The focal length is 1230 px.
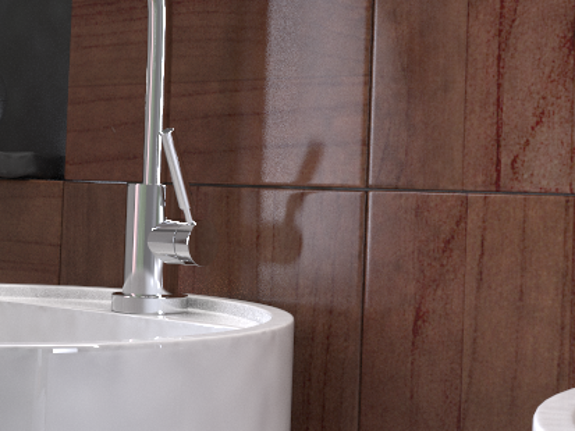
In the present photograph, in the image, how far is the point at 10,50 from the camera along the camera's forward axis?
50.8 inches

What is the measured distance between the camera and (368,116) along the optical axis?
34.3 inches

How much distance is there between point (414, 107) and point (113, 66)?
30 cm

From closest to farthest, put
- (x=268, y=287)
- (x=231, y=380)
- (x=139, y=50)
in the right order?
(x=231, y=380) < (x=268, y=287) < (x=139, y=50)

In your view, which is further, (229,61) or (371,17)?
(229,61)

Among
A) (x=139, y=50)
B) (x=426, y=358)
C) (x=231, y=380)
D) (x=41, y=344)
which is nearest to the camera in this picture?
(x=41, y=344)

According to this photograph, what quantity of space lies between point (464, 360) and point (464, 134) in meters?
0.15

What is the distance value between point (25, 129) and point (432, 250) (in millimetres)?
583

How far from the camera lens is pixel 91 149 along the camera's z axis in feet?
3.43

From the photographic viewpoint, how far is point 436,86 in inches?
32.9

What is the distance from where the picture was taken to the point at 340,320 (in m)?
0.88

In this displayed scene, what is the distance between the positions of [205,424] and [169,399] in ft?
0.10

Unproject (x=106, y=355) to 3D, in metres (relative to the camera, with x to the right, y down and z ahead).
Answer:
(-0.09, 0.07, 0.63)

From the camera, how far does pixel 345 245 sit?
88 centimetres

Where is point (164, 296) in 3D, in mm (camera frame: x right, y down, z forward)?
(-90, 59, 911)

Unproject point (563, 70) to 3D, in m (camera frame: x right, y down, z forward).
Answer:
(0.17, -0.09, 0.78)

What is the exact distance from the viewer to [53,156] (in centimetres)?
112

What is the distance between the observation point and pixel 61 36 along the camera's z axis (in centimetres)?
124

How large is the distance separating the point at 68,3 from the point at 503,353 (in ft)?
2.10

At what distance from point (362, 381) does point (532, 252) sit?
16 cm

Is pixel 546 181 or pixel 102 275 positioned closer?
pixel 546 181

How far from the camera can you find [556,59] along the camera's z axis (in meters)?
0.78

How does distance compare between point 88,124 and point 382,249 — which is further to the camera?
point 88,124
